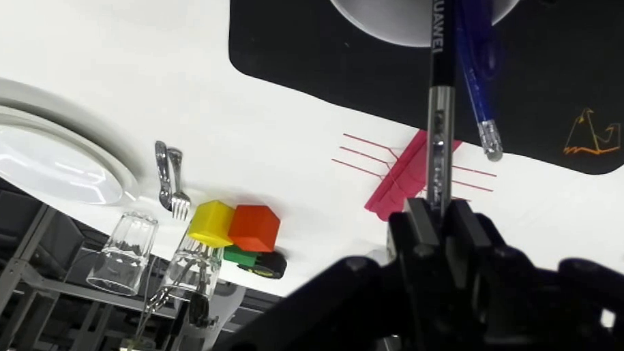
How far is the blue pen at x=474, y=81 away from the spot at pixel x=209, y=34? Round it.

~27cm

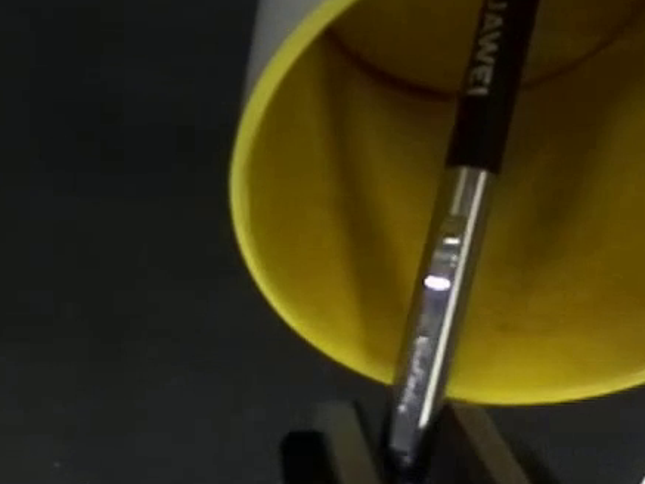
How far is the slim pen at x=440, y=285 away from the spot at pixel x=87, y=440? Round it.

~22cm

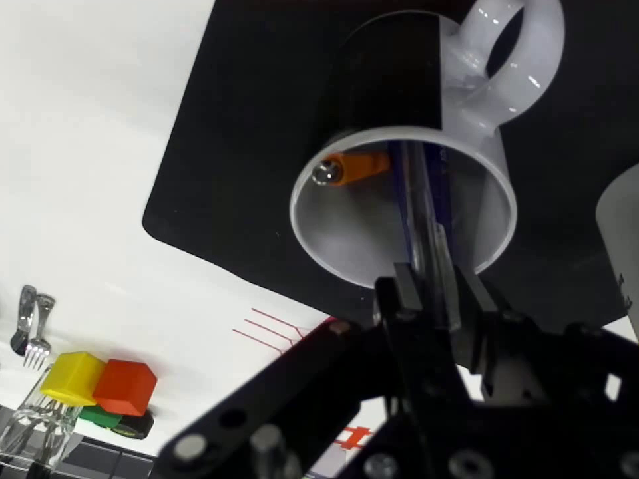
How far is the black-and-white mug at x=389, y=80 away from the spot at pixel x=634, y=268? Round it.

~16cm

